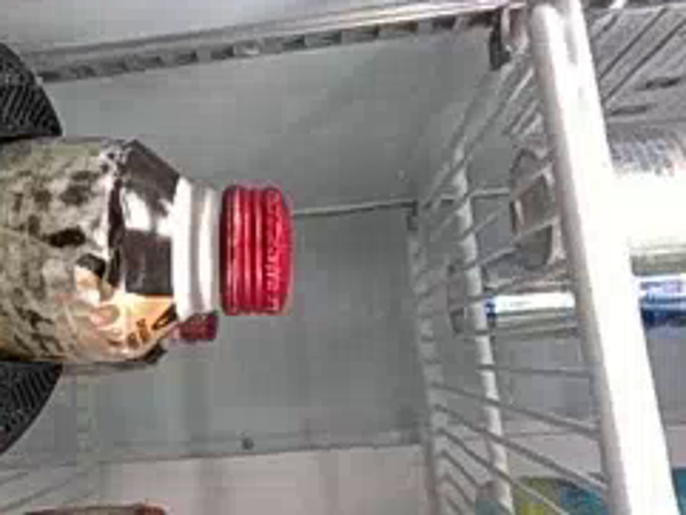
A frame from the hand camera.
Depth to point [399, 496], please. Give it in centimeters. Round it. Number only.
49
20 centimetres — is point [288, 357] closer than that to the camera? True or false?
False.
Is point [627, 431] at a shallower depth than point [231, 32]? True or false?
True.
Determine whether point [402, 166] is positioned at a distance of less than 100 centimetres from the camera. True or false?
True.
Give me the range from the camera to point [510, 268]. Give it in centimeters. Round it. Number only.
37
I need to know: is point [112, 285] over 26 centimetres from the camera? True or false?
False.
